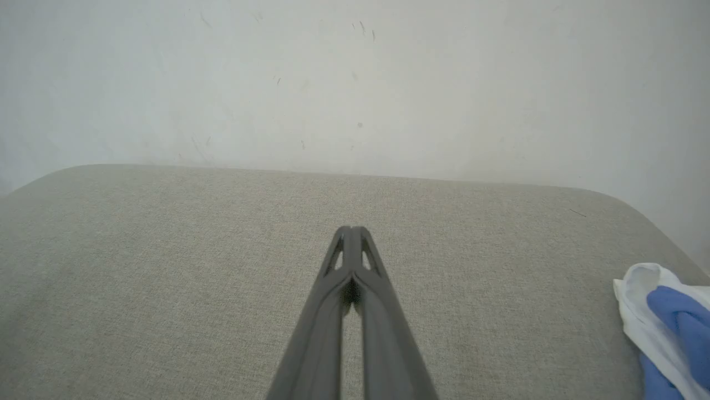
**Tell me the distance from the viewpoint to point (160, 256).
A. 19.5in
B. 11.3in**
B

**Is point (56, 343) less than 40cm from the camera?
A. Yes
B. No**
A

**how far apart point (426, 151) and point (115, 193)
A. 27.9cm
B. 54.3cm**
B

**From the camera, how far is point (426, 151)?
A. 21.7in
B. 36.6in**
A

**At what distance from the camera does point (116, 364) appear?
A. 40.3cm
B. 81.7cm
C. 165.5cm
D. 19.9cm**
D

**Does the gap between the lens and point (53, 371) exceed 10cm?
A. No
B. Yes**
B

